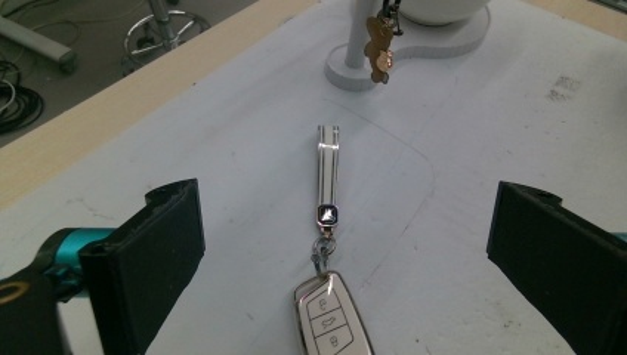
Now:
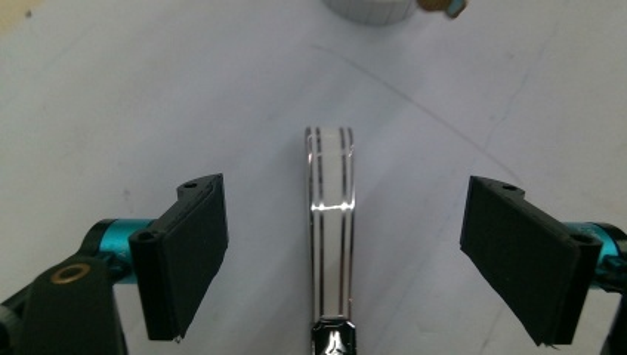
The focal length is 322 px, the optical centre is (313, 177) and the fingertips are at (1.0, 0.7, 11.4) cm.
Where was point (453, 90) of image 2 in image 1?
[394, 119]
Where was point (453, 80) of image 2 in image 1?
[394, 115]
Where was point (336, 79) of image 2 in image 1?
[334, 113]
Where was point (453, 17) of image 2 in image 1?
[385, 83]
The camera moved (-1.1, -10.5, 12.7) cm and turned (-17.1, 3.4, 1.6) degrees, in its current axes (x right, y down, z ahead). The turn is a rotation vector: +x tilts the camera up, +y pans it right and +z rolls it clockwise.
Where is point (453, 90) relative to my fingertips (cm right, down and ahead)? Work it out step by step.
In image 1: (394, 119)
Lens distortion: small
Without the rotation = (394, 119) rotated by (17.1, -3.4, -1.6) degrees = (378, 10)
Disparity in y = 10 - 90 = -80 px
Pixels from centre = 10 - 177 = -167 px
Depth = (focal length · move down - pixels from centre · move ahead) / disparity = (322 · (-10.5) - (-167) · 12.7) / (-80) = (-3381 - (-2120.9)) / (-80) = -1260.1 / (-80) = 15.8 cm
Right of the camera = (x - centre x) · depth / focal length = (453 - 313) · 15.8 / 322 = 6.9 cm
Down from the camera = (y - centre y) · depth / focal length = (90 - 177) · 15.8 / 322 = -4.3 cm
Offset = (right, down, depth) - fingertips = (6.9, -4.3, 15.8) - (1.0, 0.7, 11.4) = (5.9, -5.0, 4.4) cm
Would the fingertips close on that exact spot? no
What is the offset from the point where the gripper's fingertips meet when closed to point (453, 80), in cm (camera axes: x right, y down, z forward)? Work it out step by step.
In image 1: (394, 115)
Lens distortion: small
Without the rotation = (394, 115) rotated by (17.1, -3.4, -1.6) degrees = (378, 5)
Disparity in x = 378 - 453 = -75 px
Pixels from centre = 378 - 313 = 65 px
Depth = (focal length · move right - pixels from centre · move ahead) / disparity = (322 · (-1.1) - 65 · 12.7) / (-75) = (-354.2 - 825.5) / (-75) = -1179.7 / (-75) = 15.7 cm
Right of the camera = (x - centre x) · depth / focal length = (453 - 313) · 15.7 / 322 = 6.8 cm
Down from the camera = (y - centre y) · depth / focal length = (80 - 177) · 15.7 / 322 = -4.7 cm
Offset = (right, down, depth) - fingertips = (6.8, -4.7, 15.7) - (1.0, 0.7, 11.4) = (5.8, -5.4, 4.3) cm
Would the fingertips close on that exact spot? no
